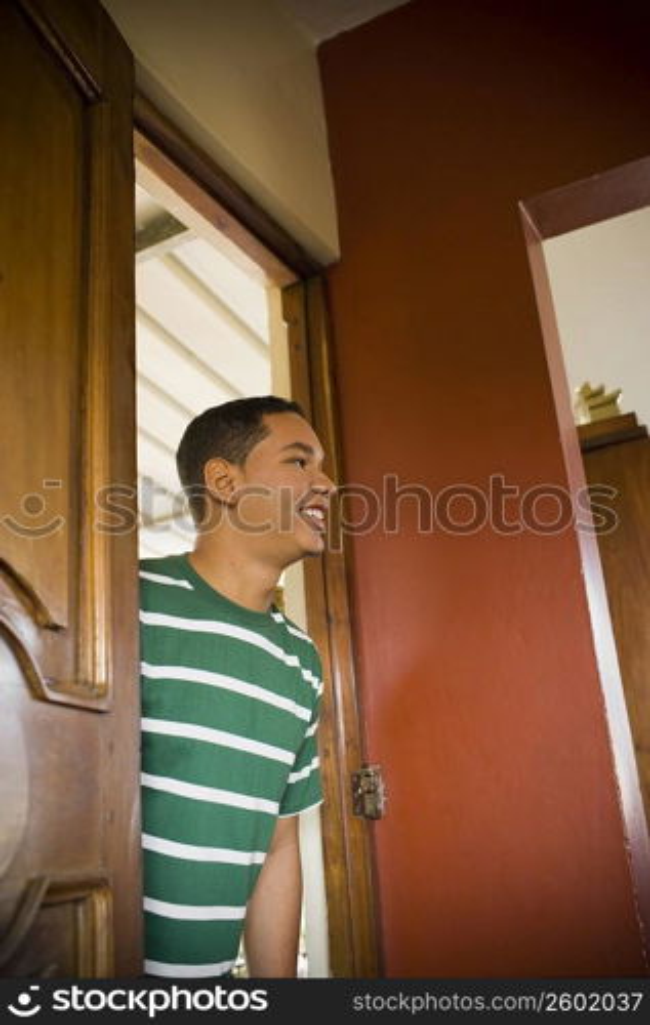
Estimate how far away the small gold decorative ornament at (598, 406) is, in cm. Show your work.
Endpoints: (574, 403), (621, 403)
Real span ≈ 14.1 cm
Span in the image = 621 - 574 = 47 px
Focal length ≈ 850 px
Depth = focal length × real span / span in the image = 850 × 14.1 / 47 = 255.0 cm
